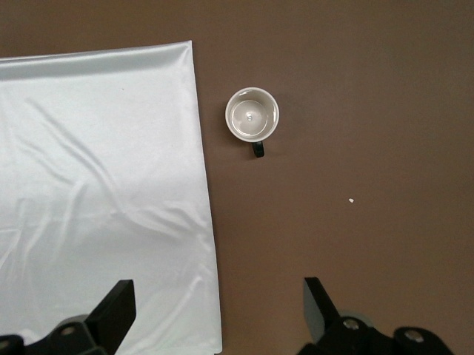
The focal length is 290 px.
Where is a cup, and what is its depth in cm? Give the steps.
Position in the image: (252, 114)
Edges: (237, 136), (273, 99)
Apparent size = sqrt((273 - 237)^2 + (136 - 99)^2) = 52 px
Real size ≈ 10.3 cm
Distance from the camera = focal length * real size / apparent size = 290 * 10.3 / 52 = 57.4 cm
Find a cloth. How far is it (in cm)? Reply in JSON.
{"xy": [104, 197], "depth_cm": 61.0}
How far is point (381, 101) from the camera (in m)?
0.587
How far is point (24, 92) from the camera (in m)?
0.578
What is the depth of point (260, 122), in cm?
58.9
